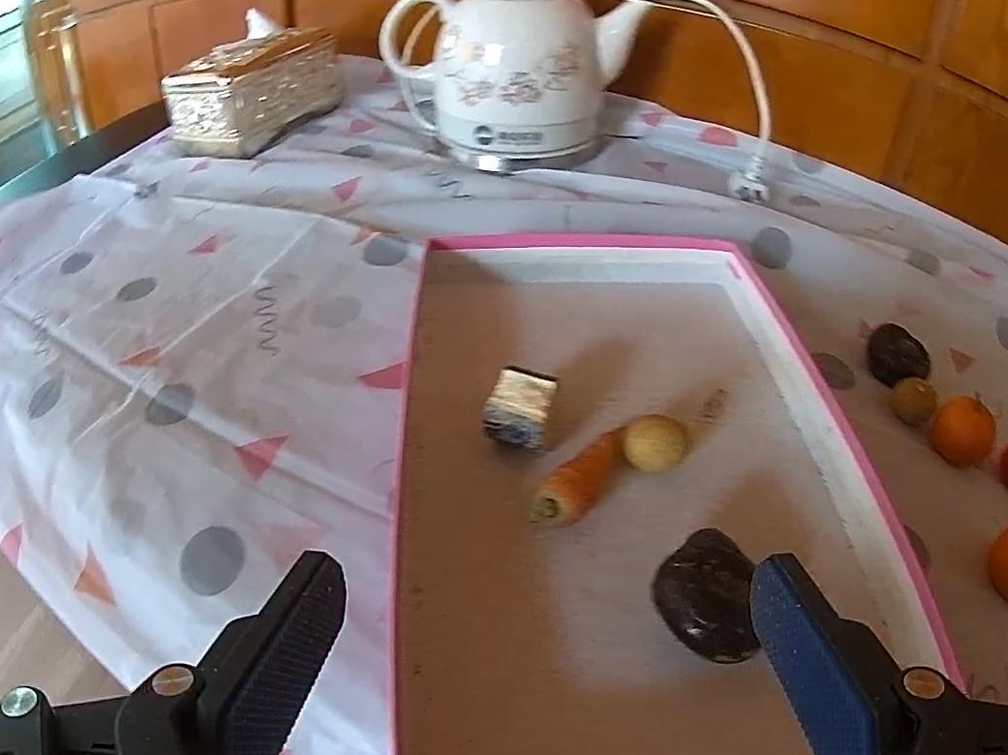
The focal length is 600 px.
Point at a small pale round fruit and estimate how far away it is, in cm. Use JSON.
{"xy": [656, 443], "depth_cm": 23.9}
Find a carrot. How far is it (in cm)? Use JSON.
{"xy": [579, 480], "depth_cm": 22.5}
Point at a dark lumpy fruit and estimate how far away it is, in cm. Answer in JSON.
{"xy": [708, 593], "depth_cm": 18.2}
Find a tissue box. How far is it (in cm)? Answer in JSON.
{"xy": [252, 92], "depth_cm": 47.3}
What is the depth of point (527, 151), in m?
0.470
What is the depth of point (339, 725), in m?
0.176
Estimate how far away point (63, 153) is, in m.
0.556
